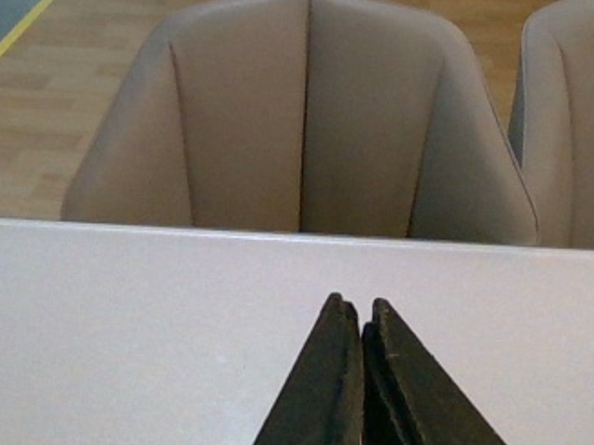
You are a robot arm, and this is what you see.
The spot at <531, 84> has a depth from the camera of 0.77 metres.
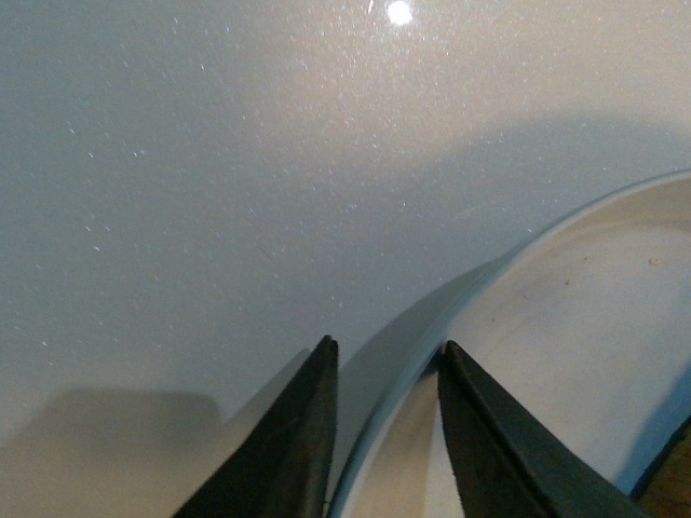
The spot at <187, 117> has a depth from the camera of 0.09 metres.
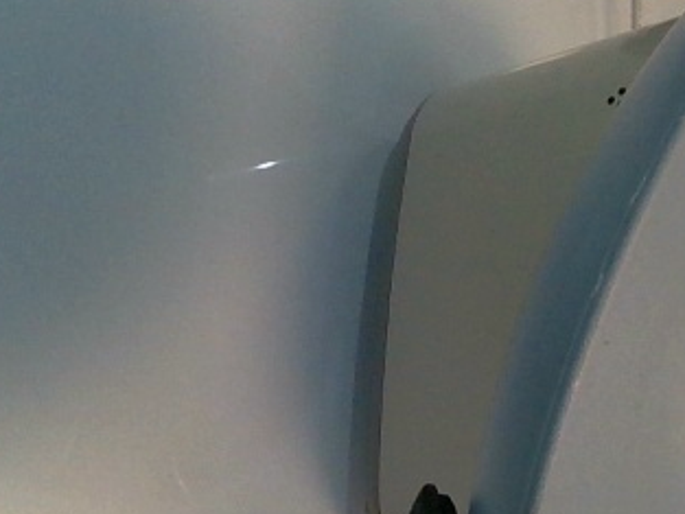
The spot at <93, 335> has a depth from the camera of 0.35 metres.
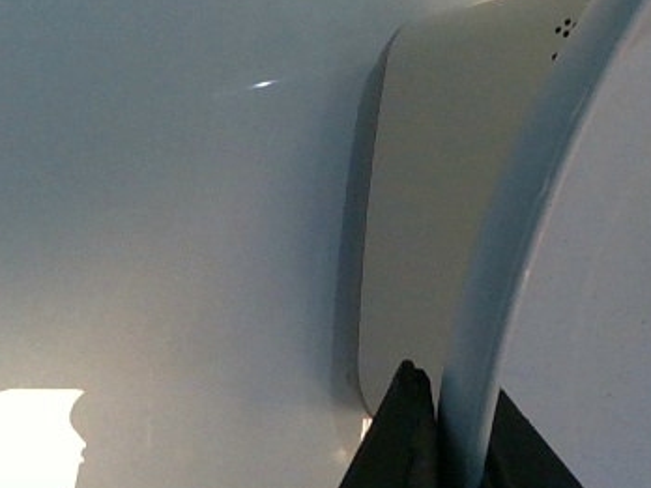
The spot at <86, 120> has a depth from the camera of 0.35 metres.
